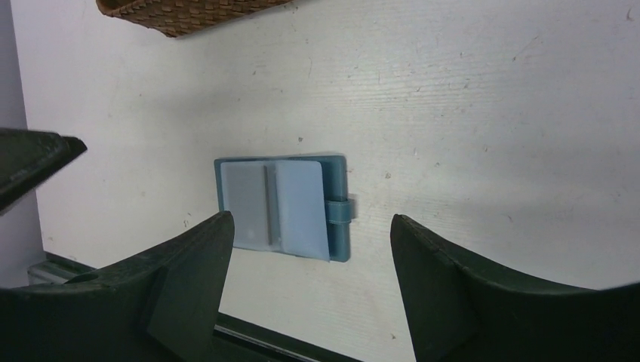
From the camera, how far is the point at (578, 305) in inches? 1.8 inches
From the camera, how far is the point at (518, 81) in inches? 9.5 inches
From the camera, how far is the point at (202, 81) in inches? 14.6 inches
